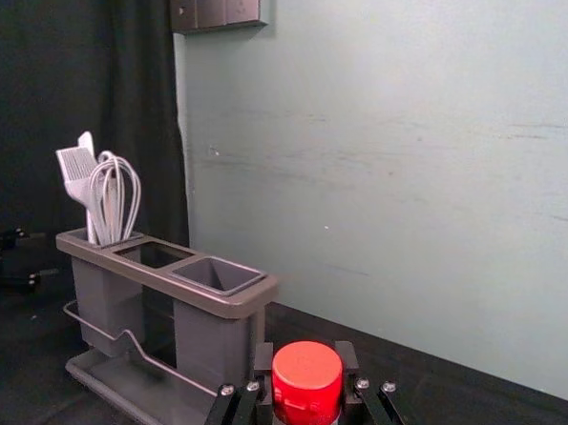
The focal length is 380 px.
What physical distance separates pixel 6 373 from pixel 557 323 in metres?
0.82

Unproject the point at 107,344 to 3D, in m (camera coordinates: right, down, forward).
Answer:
(-0.177, 0.133, 0.369)

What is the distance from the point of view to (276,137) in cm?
86.8

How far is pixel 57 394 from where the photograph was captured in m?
0.38

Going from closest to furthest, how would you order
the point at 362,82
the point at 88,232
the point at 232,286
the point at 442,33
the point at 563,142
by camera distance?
the point at 232,286 < the point at 88,232 < the point at 563,142 < the point at 442,33 < the point at 362,82

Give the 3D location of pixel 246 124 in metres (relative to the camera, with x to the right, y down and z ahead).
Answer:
(-0.089, -0.211, 0.903)

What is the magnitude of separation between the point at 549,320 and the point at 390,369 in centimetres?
40.3

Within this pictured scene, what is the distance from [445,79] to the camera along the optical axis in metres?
0.66

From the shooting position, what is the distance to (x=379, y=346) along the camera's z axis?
48.7cm

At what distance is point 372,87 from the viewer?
28.75 inches

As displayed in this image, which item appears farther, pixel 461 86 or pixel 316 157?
pixel 316 157

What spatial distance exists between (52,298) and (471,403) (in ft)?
1.90

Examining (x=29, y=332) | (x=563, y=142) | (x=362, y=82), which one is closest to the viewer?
(x=29, y=332)

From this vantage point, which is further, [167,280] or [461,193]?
[461,193]

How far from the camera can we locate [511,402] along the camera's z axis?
39.9 centimetres

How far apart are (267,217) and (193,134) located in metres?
0.31

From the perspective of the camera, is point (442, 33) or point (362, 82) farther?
point (362, 82)

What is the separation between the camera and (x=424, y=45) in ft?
2.19

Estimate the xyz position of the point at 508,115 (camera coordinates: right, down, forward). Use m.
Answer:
(0.372, -0.161, 0.626)

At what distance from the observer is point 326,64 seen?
76.8cm

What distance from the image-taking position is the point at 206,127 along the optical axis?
0.97 m

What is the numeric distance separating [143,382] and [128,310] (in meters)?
0.08
